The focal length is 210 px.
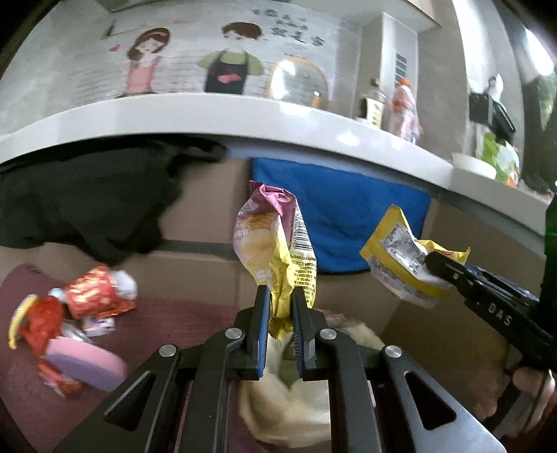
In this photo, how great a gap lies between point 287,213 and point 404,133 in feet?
2.007

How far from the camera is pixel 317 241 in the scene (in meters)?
0.331

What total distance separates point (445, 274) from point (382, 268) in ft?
0.210

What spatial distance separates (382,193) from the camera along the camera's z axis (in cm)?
32.6

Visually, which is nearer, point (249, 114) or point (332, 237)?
point (249, 114)

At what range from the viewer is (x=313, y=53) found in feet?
2.132

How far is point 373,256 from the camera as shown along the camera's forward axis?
0.629 ft

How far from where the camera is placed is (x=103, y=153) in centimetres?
20.9

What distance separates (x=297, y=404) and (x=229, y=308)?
0.205m

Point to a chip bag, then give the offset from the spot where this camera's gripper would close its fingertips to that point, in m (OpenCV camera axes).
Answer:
(274,237), offset (-0.003, -0.034, 0.005)

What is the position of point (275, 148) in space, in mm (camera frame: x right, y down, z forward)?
(-5, -121, 280)

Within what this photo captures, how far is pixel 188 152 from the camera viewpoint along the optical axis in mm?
226

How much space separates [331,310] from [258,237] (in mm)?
342

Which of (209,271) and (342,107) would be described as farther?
(342,107)

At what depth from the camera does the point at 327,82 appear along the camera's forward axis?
0.698 metres

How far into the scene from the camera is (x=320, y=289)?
39.2cm

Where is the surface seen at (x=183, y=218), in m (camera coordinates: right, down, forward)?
(-0.140, -0.025, 0.290)

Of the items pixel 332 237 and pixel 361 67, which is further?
pixel 361 67
